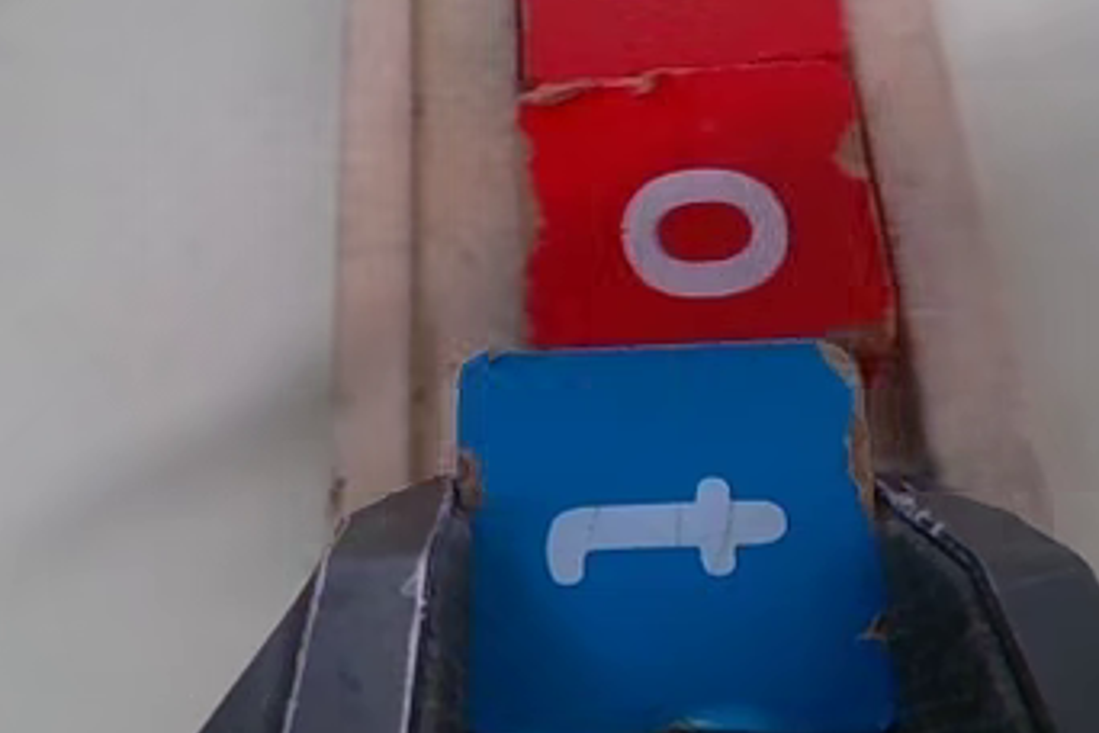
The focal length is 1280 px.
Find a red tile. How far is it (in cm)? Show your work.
Position in the image: (705, 197)
Opposite edges: (538, 217), (875, 206)
Size in the image = √((875 - 538)² + (217 - 206)²) = 337 px
True size ≈ 3.0 cm
Depth = focal length · true size / size in the image = 1280 · 3.0 / 337 = 11.4 cm
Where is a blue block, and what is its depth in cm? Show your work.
Position in the image: (676, 570)
Opposite edges: (474, 563), (876, 550)
Size in the image = √((876 - 474)² + (563 - 550)²) = 402 px
True size ≈ 2.8 cm
Depth = focal length · true size / size in the image = 1280 · 2.8 / 402 = 8.9 cm
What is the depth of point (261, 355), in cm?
12.1
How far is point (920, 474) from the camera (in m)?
0.11
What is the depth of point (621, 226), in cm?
11.2
